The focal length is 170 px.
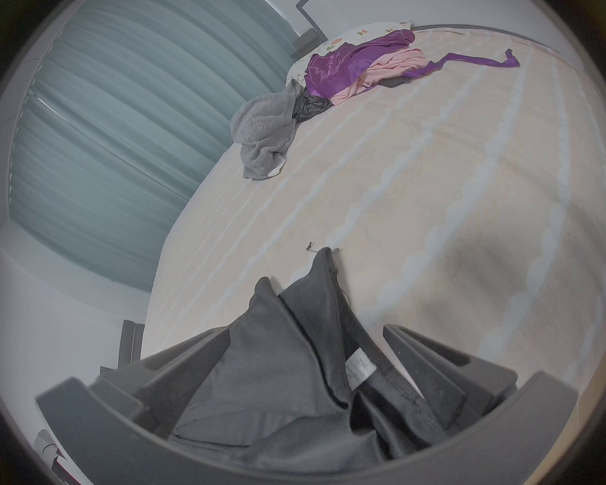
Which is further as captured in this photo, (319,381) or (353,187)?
(353,187)

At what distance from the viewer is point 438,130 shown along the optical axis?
13.9 cm

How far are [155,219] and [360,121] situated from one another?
6.390 feet

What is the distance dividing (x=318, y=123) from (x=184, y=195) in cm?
155.4

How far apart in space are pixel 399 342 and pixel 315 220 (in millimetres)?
151

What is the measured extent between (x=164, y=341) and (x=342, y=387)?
54.8 cm

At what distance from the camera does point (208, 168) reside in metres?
1.31

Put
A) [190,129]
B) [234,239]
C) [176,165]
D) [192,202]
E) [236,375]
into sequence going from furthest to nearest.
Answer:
[176,165]
[190,129]
[192,202]
[234,239]
[236,375]

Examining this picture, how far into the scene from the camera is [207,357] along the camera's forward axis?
65mm

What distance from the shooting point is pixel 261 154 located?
11.27 inches

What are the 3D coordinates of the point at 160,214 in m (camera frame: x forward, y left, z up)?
(1.353, 1.416, 0.282)

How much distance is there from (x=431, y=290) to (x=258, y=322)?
17.0cm

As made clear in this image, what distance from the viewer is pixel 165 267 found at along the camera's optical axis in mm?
703

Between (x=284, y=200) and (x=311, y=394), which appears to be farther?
(x=284, y=200)

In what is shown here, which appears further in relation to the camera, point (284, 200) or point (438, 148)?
point (284, 200)

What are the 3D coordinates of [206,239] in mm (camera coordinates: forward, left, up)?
(411, 255, 10)

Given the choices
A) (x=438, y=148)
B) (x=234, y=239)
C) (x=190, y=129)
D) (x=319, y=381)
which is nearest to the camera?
(x=319, y=381)

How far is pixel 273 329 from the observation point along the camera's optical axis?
163 millimetres

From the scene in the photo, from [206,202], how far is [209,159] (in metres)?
0.98

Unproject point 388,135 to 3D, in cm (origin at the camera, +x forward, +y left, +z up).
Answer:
(18.2, -11.0, 13.8)

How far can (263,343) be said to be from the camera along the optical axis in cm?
16.2

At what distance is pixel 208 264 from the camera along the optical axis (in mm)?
337

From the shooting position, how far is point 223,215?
399 millimetres
